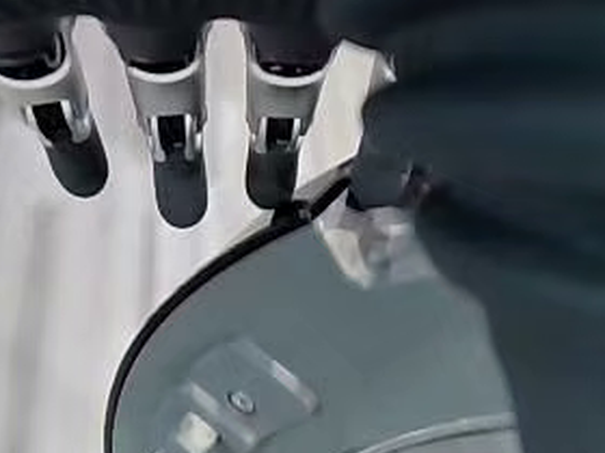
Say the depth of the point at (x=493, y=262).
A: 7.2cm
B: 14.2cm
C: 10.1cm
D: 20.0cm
A: 7.2cm
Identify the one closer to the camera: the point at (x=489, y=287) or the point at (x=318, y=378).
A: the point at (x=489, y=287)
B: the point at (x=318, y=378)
A: the point at (x=489, y=287)
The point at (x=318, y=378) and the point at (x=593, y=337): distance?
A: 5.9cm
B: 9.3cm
B: 9.3cm
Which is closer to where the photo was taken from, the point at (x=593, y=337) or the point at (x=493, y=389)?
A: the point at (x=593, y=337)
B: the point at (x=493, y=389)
A: the point at (x=593, y=337)
